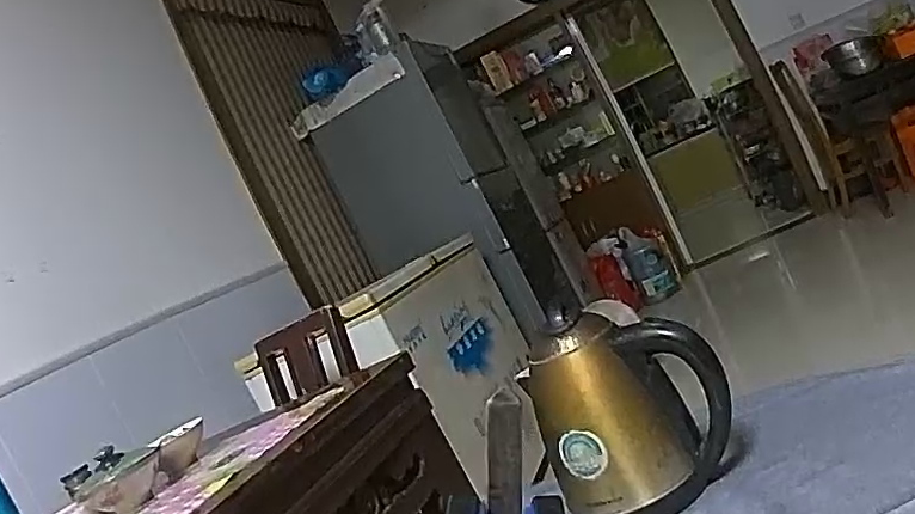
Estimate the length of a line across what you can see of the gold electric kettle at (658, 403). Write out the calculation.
Physical span: about 19.5 cm
Endpoints: (544, 444), (726, 379)
Apparent span = sqrt((726 - 544)^2 + (444 - 379)^2) = 193 px
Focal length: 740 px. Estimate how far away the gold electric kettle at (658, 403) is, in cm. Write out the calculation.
Distance = focal length * physical span / apparent span = 740 * 19.5 / 193 = 74.8 cm
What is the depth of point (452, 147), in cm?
319.9
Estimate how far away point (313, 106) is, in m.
3.33
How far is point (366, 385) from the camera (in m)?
1.15
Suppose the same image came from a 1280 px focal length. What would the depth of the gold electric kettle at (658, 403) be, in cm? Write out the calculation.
Distance = focal length * physical span / apparent span = 1280 * 19.5 / 193 = 129.3 cm
